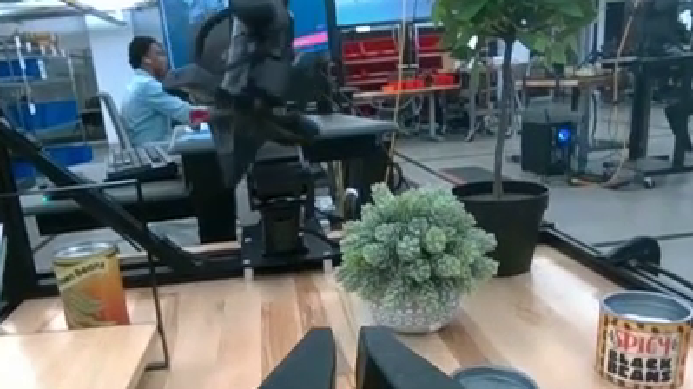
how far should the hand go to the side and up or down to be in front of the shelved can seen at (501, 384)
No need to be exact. 14 cm right / 17 cm down
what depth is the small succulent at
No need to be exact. 49 cm
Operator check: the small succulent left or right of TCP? right
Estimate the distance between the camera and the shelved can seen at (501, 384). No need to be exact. 41 cm
